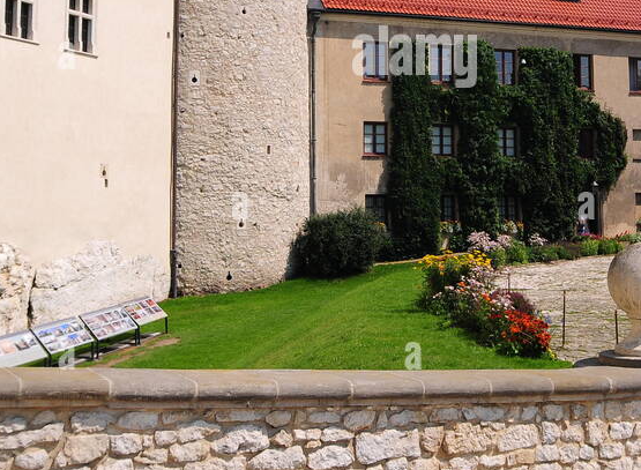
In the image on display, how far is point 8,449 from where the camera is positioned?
6383 millimetres

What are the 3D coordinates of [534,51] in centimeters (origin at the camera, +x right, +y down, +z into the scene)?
(698, -598, 3142)

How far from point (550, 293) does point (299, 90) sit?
10030 mm

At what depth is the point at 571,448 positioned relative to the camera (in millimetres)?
7645

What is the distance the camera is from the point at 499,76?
31.4m

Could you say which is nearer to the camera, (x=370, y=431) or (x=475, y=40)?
(x=370, y=431)

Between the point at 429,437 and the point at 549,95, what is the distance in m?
25.9

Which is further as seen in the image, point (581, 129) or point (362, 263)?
point (581, 129)

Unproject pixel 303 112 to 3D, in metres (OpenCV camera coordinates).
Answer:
(-0.47, -3.38, 27.19)

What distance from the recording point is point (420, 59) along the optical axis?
30.3 m

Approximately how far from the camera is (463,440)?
23.9 feet

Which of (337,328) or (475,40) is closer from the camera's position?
(337,328)

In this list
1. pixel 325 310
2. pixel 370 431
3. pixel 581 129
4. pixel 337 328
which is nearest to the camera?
pixel 370 431

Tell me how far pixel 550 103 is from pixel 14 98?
59.0ft

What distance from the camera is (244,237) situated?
25545 mm

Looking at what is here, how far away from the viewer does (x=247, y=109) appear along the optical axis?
25.5m

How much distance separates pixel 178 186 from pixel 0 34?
7086 millimetres

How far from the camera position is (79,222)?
70.2 ft

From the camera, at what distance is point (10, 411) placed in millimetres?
6369

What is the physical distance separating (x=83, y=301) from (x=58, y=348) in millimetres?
4566

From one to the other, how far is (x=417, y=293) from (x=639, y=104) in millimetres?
18799

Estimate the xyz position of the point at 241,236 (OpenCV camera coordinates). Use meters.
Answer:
(-1.95, -0.01, 25.52)

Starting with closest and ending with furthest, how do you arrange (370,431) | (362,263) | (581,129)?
(370,431) → (362,263) → (581,129)
